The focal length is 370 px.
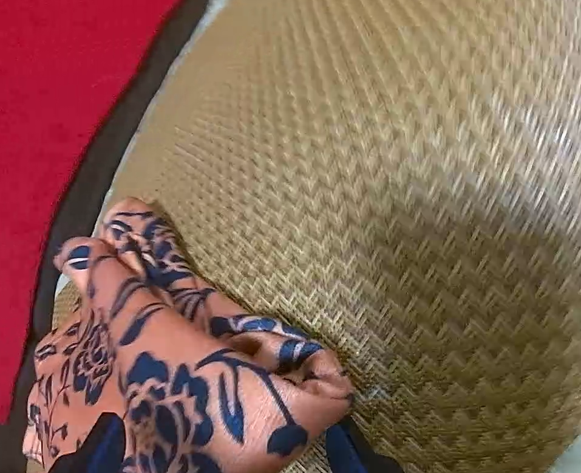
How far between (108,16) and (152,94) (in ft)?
0.458

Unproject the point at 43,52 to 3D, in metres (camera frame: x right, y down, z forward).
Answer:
(-0.324, -0.286, 0.403)

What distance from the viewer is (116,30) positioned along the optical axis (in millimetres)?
420

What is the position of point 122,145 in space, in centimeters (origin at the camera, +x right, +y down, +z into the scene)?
(-22.1, -13.4, 46.7)

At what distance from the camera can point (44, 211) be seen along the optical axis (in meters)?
0.442

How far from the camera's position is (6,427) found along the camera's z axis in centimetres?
49.7

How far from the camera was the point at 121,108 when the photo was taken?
0.454 m

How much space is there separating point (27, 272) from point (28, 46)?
1.137 feet

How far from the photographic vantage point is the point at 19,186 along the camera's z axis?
0.428m

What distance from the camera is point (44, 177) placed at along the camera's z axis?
0.434m

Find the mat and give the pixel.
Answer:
[425, 163]

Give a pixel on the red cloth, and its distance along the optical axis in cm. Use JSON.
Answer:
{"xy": [1, 132], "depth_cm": 41.0}

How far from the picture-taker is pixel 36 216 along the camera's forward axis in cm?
44.0

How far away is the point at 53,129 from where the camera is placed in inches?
16.79

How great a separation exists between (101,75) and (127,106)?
0.061 meters

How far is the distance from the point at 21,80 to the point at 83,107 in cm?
11.7
